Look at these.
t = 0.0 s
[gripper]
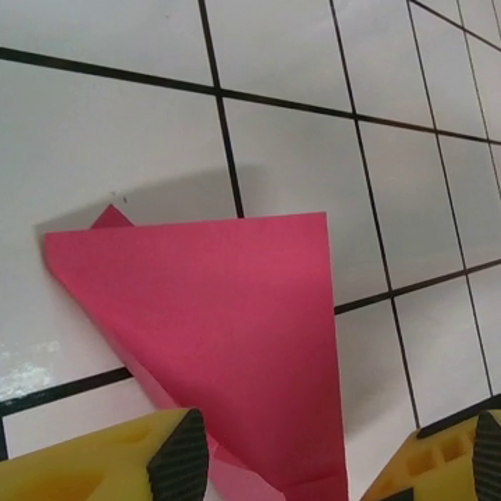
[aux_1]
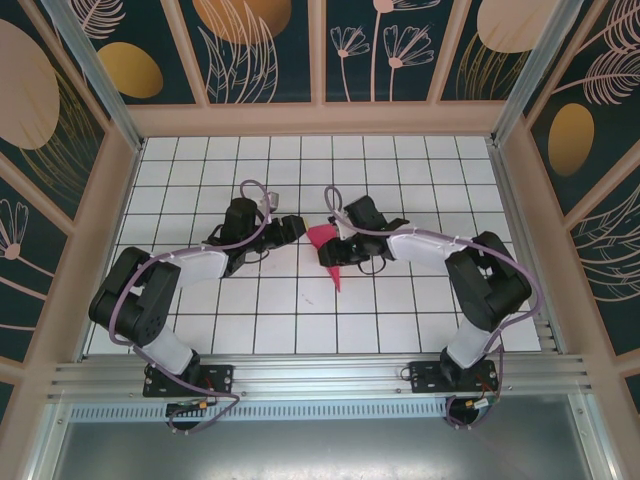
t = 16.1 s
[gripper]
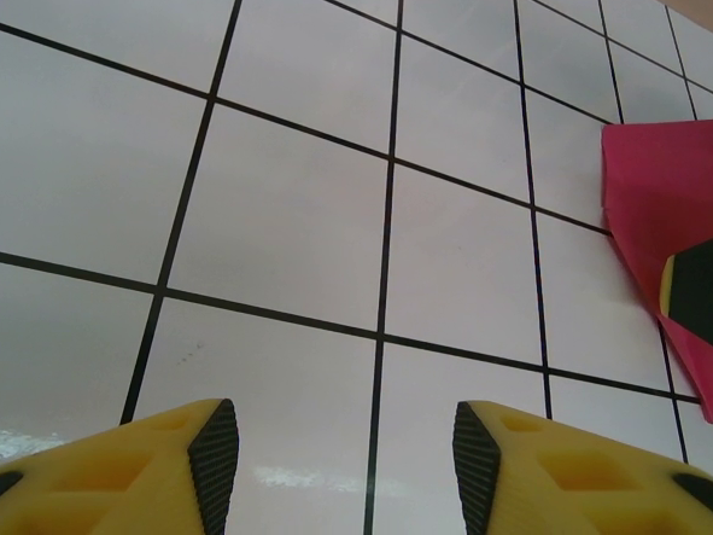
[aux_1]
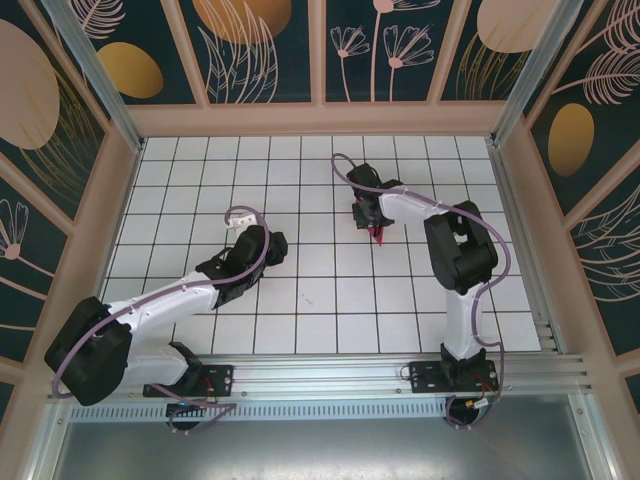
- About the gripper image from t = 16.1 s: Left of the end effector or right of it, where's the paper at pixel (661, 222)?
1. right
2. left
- 1
